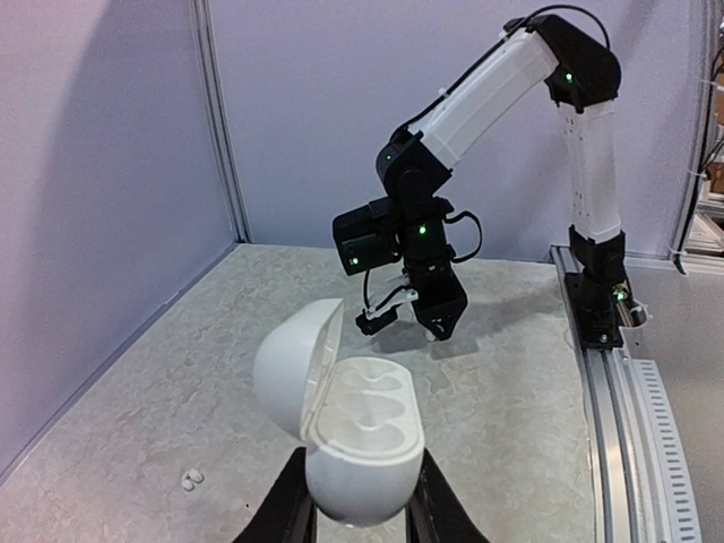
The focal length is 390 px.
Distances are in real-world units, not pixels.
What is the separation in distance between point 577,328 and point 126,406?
684 mm

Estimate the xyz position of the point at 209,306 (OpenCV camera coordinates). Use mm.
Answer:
(-277, 73, 675)

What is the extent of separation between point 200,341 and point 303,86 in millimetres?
535

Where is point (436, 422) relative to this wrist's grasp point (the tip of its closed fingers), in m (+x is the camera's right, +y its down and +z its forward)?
(0.089, 0.129, 0.326)

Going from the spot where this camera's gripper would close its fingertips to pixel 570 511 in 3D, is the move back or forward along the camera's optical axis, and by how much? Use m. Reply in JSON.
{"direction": "forward", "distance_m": 0.197}

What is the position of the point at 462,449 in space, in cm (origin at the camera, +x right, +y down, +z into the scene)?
(11.3, 20.1, 38.1)

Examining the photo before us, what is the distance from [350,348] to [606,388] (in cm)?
36.4

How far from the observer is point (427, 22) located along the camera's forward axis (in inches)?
23.50

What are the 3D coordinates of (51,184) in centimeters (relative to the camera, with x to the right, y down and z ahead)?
(-47.0, -12.5, 44.8)

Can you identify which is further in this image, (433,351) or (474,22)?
(474,22)

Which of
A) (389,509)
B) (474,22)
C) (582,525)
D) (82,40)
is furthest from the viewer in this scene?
(474,22)

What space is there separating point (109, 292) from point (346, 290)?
43.1 centimetres

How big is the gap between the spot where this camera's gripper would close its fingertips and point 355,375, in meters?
0.025

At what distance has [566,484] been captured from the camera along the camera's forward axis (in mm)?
317

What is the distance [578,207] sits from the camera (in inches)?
18.31

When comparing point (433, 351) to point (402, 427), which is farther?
point (433, 351)

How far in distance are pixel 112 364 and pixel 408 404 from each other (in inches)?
26.13

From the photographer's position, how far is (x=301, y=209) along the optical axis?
88.2cm

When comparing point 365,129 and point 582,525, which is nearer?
point 582,525

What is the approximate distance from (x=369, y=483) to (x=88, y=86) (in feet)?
2.299

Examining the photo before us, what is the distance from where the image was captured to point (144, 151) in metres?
0.628

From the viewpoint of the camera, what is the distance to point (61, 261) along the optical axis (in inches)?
18.85

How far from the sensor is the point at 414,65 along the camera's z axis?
647 millimetres

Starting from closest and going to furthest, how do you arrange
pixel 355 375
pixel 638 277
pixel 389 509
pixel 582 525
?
pixel 389 509, pixel 355 375, pixel 582 525, pixel 638 277

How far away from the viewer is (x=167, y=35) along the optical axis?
625 mm

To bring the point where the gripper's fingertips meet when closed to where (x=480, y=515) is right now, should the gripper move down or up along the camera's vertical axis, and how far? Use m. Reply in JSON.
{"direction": "down", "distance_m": 0.190}

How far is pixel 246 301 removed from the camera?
681 mm
